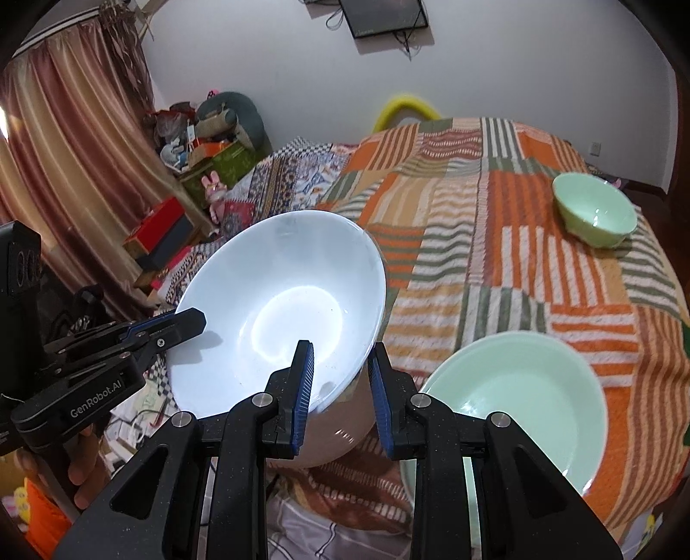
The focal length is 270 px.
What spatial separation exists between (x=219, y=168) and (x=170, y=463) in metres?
1.587

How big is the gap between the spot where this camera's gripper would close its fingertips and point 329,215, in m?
0.089

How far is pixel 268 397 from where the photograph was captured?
0.251 ft

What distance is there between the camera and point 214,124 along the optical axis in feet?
4.381

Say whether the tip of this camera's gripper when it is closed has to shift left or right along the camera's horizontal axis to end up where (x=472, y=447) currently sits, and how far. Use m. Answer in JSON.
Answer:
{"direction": "right", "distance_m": 0.039}

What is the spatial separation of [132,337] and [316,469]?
0.196m

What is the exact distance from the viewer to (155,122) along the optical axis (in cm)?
132.6

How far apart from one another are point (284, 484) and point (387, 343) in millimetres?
200

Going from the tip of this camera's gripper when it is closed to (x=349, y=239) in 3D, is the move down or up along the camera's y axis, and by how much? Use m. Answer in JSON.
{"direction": "up", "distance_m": 0.064}

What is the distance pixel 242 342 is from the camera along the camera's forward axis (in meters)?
0.179

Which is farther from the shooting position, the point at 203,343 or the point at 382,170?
the point at 382,170

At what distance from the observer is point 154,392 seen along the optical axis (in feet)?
1.779

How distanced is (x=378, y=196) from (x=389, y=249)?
142 millimetres

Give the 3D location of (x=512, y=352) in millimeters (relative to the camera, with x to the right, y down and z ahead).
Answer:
(157, 59, 196)

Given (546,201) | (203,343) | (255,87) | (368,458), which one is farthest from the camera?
(255,87)

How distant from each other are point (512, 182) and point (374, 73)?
1250 mm

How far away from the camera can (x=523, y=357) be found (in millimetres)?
190

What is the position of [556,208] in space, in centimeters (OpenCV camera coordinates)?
(31.8, -11.3, 27.8)

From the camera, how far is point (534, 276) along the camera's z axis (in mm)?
243

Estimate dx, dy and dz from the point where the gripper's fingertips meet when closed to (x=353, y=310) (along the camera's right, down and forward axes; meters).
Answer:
(0.008, -0.022, 0.029)

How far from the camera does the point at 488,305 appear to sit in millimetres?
241

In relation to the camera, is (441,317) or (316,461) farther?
(441,317)

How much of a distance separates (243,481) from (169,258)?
1.078m

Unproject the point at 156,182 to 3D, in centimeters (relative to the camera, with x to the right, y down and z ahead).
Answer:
(-114.1, -65.5, 130.1)

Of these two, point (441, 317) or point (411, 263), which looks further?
point (411, 263)

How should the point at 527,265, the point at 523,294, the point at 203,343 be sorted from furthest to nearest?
1. the point at 527,265
2. the point at 523,294
3. the point at 203,343

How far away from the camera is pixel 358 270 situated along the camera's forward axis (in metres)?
0.154
